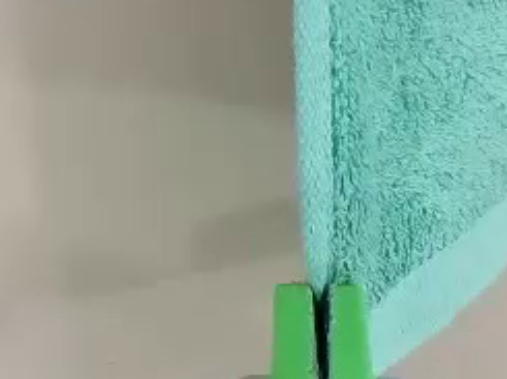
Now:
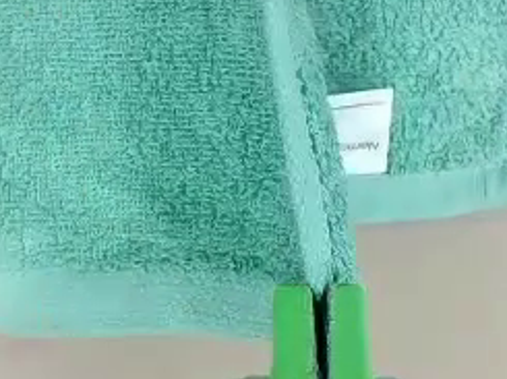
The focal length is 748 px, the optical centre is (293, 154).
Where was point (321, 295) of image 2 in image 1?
on the gripper
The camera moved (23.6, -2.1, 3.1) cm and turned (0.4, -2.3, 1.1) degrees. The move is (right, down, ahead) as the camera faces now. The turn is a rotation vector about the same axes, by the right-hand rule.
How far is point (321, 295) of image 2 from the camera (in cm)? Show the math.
Match in image 1: it moves with the camera, so can't triangulate
Depth by eye ≈ 14.0 cm
